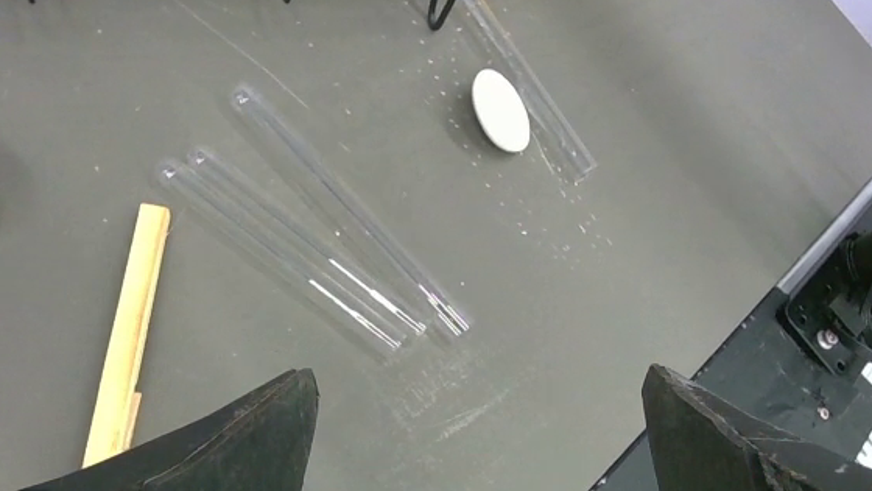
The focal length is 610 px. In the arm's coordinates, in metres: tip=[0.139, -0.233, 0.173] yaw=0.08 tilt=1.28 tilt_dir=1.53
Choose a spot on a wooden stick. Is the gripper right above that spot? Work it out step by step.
Wooden stick: at (111, 435)
Where the gripper would land: (359, 466)
Error right in the picture ≈ -0.104 m
Error up in the picture ≈ 0.005 m
Picture right, in the arm's axes = (cos(yaw), sin(yaw)) = (cos(0.08), sin(0.08)) = (0.997, 0.080)
Picture up, in the arm's axes = (-sin(yaw), cos(yaw)) = (-0.080, 0.997)
Move = error right · picture right + error up · picture up = -0.104 · (0.997, 0.080) + 0.005 · (-0.080, 0.997) = (-0.104, -0.003) m
Goal = tip + move = (0.139, -0.233) + (-0.104, -0.003) = (0.035, -0.236) m
Distance to move = √((-0.104)² + (-0.003)²) = 0.104 m
Lined up (within 0.02 m)? 0.104 ≥ 0.02, so no
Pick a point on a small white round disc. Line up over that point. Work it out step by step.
Small white round disc: at (499, 105)
Where the gripper would land: (359, 466)
Error right in the picture ≈ 0.066 m
Error up in the picture ≈ 0.214 m
Picture right, in the arm's axes = (cos(yaw), sin(yaw)) = (cos(0.08), sin(0.08)) = (0.997, 0.080)
Picture up, in the arm's axes = (-sin(yaw), cos(yaw)) = (-0.080, 0.997)
Move = error right · picture right + error up · picture up = 0.066 · (0.997, 0.080) + 0.214 · (-0.080, 0.997) = (0.049, 0.219) m
Goal = tip + move = (0.139, -0.233) + (0.049, 0.219) = (0.188, -0.014) m
Distance to move = √(0.049² + 0.219²) = 0.224 m
Lined up to begin with (within 0.02 m)? 0.224 ≥ 0.02, so no
